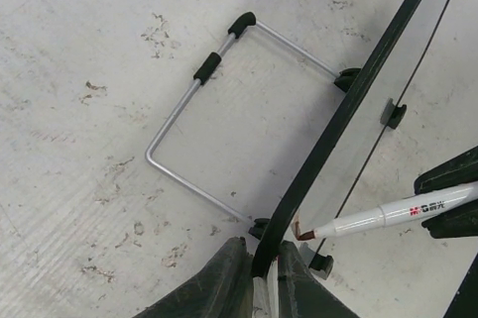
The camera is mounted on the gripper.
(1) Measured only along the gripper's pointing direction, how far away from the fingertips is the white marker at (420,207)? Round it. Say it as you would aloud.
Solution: Three centimetres
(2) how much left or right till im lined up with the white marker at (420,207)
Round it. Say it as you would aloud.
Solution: Six centimetres to the right
